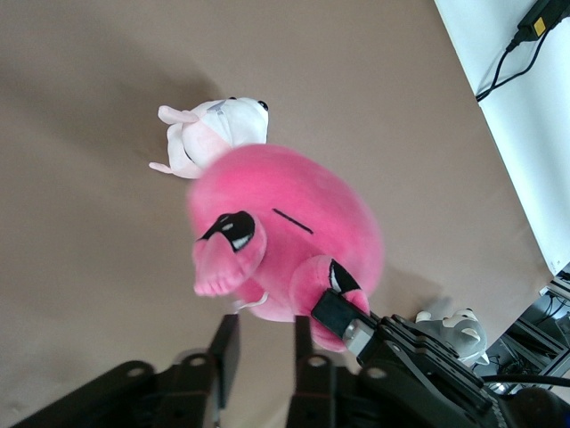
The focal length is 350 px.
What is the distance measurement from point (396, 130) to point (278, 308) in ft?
1.587

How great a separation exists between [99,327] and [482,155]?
866mm

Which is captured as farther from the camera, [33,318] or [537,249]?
[537,249]

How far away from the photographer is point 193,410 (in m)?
0.088

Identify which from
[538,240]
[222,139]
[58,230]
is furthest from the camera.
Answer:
[538,240]

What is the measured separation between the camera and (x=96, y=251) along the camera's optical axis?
0.552 m

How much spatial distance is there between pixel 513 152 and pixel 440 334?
0.481 meters

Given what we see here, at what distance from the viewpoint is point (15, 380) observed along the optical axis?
1.896 ft

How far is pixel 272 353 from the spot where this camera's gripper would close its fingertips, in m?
0.643

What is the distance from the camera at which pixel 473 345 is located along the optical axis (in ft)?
2.728

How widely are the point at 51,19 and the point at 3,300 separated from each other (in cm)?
41.4

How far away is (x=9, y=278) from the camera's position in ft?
1.704

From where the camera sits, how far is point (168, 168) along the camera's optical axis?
0.511 m

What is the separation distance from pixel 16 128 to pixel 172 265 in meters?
0.298

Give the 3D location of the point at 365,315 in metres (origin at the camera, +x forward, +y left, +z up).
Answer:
(0.288, -0.065, -0.081)

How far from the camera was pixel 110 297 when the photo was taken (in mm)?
587

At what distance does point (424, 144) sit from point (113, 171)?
0.584 meters

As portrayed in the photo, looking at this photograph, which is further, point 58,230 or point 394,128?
point 394,128

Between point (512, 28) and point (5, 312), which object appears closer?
point (5, 312)

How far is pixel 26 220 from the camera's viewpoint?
498mm

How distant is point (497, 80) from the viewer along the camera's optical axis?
72.1 centimetres

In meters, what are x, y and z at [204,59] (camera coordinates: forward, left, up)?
(0.504, 0.122, 0.232)

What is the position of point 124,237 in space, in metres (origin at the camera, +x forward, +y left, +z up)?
(0.559, 0.266, -0.032)

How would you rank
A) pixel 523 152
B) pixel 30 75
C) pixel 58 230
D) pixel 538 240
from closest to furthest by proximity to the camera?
pixel 30 75 → pixel 58 230 → pixel 523 152 → pixel 538 240

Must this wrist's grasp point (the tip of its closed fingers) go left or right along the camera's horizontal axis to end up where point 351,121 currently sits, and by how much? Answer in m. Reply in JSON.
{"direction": "right", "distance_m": 0.126}

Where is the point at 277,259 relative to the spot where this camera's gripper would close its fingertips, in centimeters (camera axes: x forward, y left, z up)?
(15.7, -0.1, 2.3)

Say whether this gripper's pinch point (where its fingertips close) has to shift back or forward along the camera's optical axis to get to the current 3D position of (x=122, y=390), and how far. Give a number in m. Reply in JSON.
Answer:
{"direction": "back", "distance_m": 0.062}
